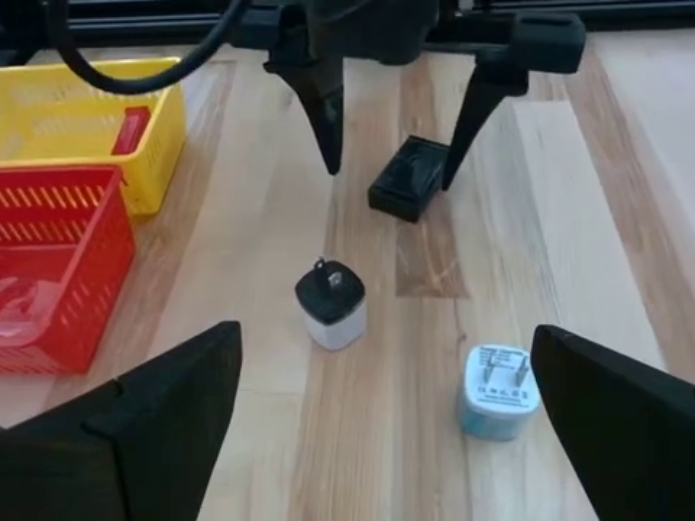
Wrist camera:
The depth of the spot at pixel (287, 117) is 37.5 cm.
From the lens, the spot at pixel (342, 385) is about 23.3 cm away.
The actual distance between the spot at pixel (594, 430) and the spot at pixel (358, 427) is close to 14.9 cm.
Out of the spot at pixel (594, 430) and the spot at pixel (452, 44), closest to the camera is the spot at pixel (594, 430).
